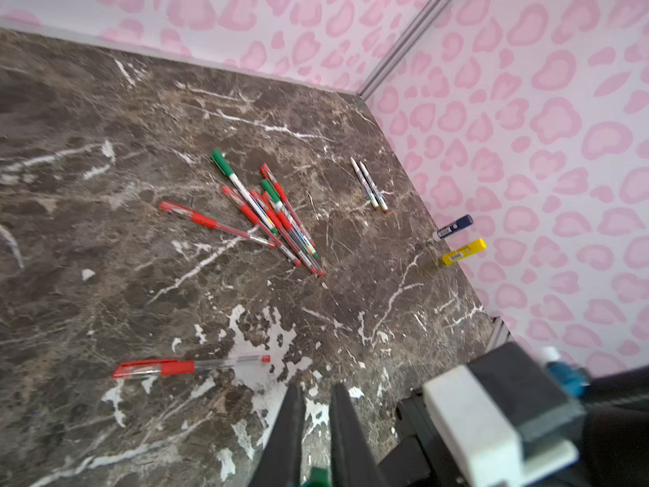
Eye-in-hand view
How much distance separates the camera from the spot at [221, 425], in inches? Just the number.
11
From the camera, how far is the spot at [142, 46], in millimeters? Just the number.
410
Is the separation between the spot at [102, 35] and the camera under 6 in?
nope
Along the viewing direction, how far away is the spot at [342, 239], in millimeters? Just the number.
495
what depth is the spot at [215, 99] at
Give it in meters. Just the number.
0.44
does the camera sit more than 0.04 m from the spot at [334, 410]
yep
